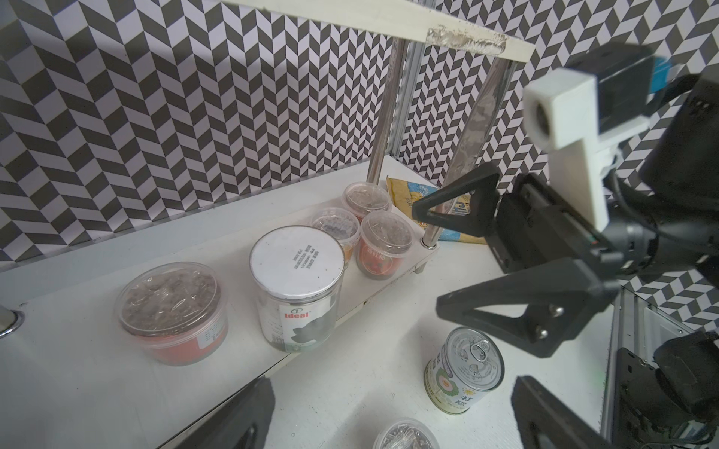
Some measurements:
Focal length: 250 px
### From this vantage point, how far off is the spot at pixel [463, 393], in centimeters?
28.8 cm.

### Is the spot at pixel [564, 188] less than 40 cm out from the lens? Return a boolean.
true

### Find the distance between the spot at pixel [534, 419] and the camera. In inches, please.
Its depth is about 2.9 in.

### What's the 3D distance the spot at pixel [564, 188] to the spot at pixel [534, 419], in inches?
Close to 5.9 in.

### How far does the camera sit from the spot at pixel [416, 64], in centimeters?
I'd say 71.9 cm.

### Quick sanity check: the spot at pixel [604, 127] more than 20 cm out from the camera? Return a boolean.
false

